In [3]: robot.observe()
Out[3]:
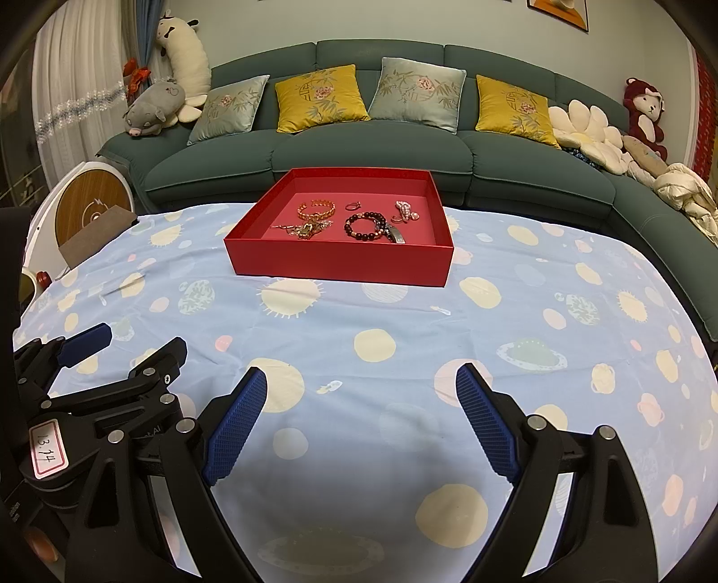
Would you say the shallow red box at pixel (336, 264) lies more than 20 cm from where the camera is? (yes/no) Yes
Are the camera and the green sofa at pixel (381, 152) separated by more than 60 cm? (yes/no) Yes
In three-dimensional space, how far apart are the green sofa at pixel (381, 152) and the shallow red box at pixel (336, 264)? About 70.0 cm
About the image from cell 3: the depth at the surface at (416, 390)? About 19.3 cm
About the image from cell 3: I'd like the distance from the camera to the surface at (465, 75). About 96.0 cm
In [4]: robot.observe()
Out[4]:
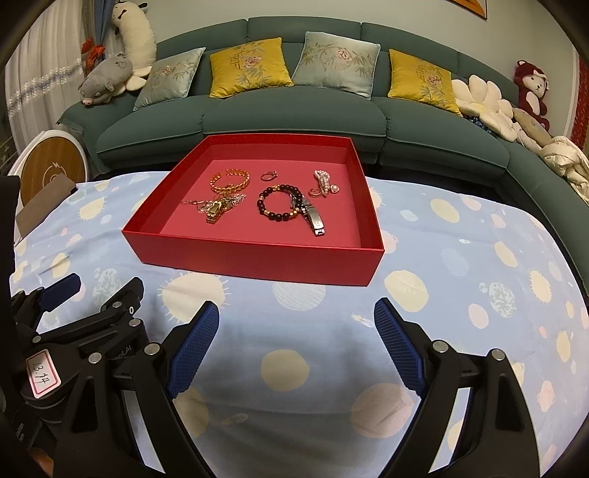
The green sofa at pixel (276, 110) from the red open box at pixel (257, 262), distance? About 72.6 cm
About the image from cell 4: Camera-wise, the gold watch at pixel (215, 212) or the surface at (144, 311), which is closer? The surface at (144, 311)
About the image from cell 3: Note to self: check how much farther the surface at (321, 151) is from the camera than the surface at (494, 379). About 65.0 cm
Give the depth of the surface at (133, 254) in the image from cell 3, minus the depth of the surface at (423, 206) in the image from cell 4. 7.4 cm
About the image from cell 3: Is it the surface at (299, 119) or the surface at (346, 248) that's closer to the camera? The surface at (346, 248)
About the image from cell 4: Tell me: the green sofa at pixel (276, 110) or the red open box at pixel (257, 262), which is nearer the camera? The red open box
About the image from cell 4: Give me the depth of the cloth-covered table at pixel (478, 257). About 21.3 cm
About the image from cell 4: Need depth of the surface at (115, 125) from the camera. About 78.4 cm
